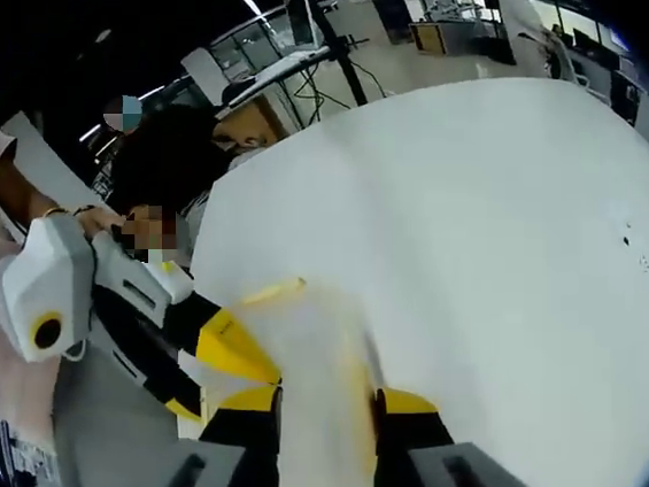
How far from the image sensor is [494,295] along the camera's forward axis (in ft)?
0.523

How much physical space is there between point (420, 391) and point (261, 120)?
2002mm

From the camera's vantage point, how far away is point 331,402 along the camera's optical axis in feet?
0.523

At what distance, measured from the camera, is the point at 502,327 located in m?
0.142

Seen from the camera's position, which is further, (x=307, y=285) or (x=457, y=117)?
(x=457, y=117)

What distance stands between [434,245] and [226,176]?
0.461m

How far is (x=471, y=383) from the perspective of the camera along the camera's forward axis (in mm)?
129

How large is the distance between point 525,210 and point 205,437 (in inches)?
11.97

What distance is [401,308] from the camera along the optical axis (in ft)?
0.612

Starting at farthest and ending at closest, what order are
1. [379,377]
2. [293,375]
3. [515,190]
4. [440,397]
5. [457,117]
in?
[457,117] > [515,190] > [293,375] > [379,377] > [440,397]

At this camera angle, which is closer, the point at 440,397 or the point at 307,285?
the point at 440,397

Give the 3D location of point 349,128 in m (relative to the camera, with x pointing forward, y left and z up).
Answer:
(0.410, -0.046, 0.216)

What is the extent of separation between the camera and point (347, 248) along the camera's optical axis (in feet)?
0.801

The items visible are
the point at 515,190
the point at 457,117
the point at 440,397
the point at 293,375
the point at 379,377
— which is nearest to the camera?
the point at 440,397

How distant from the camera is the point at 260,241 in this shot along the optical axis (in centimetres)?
30.4

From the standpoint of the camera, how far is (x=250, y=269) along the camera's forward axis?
0.924ft

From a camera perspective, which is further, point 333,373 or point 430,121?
point 430,121

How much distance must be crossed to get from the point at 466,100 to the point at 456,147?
0.648ft

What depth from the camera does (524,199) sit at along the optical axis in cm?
19.6

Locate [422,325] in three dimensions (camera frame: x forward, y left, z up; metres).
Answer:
(0.171, -0.078, -0.063)

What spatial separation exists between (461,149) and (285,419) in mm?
372

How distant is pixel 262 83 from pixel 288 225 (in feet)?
1.364

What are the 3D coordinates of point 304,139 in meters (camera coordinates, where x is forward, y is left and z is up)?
(0.448, 0.038, 0.208)
